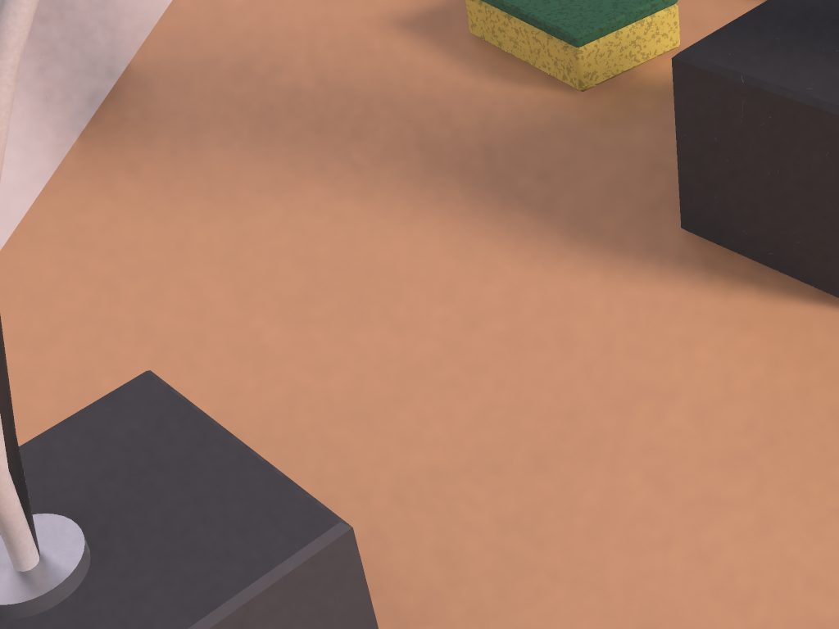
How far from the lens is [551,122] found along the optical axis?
0.630 meters

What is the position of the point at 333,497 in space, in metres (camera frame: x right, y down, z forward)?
(-0.027, 0.058, 0.463)

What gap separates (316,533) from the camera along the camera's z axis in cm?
35.2

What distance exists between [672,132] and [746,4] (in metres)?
0.119

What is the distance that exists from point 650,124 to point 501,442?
20.2 cm

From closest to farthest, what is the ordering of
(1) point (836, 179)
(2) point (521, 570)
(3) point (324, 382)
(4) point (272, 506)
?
(4) point (272, 506) → (2) point (521, 570) → (1) point (836, 179) → (3) point (324, 382)

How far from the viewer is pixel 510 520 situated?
443 mm

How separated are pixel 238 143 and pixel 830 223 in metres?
0.282

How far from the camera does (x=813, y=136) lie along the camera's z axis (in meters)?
0.473

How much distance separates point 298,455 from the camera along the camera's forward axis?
0.481 m

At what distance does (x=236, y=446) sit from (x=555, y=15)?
13.11 inches

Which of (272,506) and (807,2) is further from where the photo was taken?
(807,2)

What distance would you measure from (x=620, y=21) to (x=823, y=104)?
18.9cm

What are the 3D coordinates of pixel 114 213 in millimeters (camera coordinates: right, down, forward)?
(-131, -43, 626)

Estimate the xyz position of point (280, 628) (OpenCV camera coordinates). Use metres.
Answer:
(-0.033, 0.076, 0.351)

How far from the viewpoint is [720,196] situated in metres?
0.522

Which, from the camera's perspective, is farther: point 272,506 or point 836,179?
point 836,179

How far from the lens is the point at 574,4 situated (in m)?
0.654

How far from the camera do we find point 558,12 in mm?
650

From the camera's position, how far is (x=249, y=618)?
0.343 meters

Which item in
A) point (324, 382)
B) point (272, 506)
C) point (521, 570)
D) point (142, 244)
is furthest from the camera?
point (142, 244)

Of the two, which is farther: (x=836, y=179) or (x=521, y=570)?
(x=836, y=179)

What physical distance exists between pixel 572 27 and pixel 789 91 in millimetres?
180
